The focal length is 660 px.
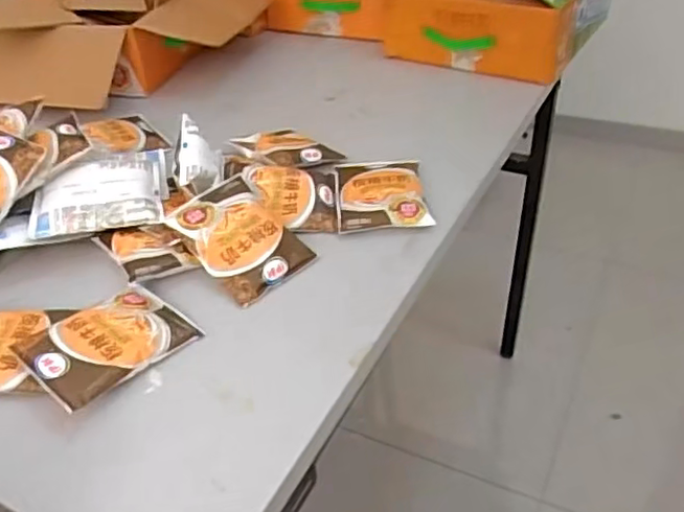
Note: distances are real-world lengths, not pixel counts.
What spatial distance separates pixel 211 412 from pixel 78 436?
0.103 m

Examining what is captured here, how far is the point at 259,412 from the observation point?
53.0cm

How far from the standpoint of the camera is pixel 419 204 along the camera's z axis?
0.708 metres

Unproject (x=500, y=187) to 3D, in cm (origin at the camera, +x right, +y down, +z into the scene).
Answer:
(39.2, -17.0, 164.1)

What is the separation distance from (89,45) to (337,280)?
59.2 centimetres

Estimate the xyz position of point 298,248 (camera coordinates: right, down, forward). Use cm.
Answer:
(-4.4, -0.8, 66.4)

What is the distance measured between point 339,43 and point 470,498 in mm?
925

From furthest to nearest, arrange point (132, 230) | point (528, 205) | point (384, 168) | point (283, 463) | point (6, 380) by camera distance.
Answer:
point (528, 205), point (384, 168), point (132, 230), point (6, 380), point (283, 463)

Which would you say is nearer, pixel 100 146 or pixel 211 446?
pixel 211 446

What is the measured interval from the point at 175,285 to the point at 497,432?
1262 millimetres

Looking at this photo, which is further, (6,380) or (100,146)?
(100,146)

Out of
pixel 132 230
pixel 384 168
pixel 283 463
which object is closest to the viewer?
pixel 283 463

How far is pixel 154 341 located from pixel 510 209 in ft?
3.979

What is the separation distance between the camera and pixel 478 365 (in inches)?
67.91

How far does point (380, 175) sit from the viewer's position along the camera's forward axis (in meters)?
0.754

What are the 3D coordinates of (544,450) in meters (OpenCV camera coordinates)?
(0.477, 0.460, 1.563)

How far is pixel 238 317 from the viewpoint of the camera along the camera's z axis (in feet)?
2.006

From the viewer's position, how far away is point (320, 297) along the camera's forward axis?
62.9 cm

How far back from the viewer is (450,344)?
1.781 meters

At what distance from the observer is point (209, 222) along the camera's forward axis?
0.653 meters

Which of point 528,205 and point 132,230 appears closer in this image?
point 132,230

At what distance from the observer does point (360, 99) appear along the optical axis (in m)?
0.981

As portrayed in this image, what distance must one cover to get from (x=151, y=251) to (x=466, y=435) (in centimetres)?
131.2
